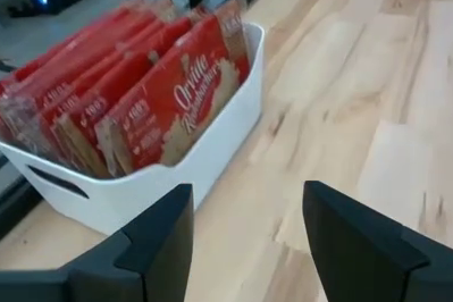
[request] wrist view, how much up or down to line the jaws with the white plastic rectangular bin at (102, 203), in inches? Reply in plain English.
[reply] Estimate: 2.4 in down.
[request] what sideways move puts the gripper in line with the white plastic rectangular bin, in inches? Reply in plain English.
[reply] Roughly 3.1 in left for the white plastic rectangular bin.
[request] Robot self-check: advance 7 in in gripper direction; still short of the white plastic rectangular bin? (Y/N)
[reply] N
